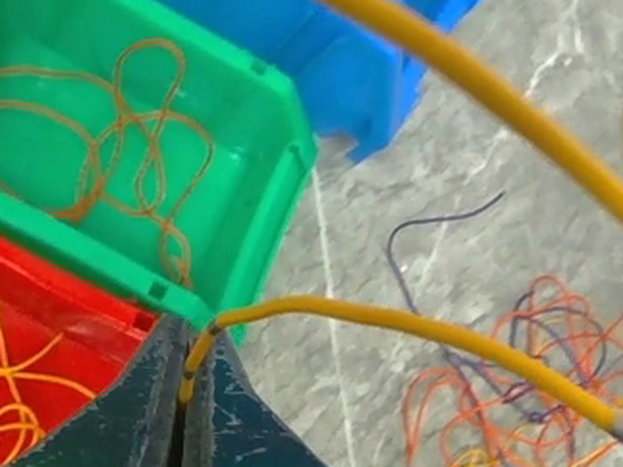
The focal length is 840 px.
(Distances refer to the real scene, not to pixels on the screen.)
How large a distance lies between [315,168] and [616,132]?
23.1 cm

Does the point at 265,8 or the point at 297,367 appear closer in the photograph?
the point at 265,8

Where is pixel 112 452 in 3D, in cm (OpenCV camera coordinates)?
(-2.1, 2.3, 8.4)

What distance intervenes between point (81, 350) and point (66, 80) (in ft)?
0.446

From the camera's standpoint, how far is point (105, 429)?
0.298 feet

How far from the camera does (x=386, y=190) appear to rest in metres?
0.488

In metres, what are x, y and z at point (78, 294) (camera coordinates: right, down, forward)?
(-0.093, 0.024, 0.323)

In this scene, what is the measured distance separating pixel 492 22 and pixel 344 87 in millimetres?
184

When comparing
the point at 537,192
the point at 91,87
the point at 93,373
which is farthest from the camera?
the point at 537,192

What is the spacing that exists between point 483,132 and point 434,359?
0.484 ft

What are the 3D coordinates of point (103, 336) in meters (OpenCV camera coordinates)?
(-0.091, 0.045, 0.354)

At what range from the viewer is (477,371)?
0.488 metres

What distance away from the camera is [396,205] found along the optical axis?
48.8 centimetres

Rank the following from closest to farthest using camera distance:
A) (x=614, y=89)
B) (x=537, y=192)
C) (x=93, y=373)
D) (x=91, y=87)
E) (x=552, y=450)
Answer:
(x=93, y=373)
(x=91, y=87)
(x=552, y=450)
(x=537, y=192)
(x=614, y=89)

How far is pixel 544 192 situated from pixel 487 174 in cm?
4.4

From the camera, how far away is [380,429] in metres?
0.454

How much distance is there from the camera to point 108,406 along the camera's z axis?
0.099 metres

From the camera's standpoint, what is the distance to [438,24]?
1.513 ft

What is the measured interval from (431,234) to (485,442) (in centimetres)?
12.2

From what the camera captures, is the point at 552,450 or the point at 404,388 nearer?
the point at 404,388

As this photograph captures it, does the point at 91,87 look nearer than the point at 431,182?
Yes

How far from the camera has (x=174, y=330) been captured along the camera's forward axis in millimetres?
133

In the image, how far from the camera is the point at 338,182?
47.5 cm
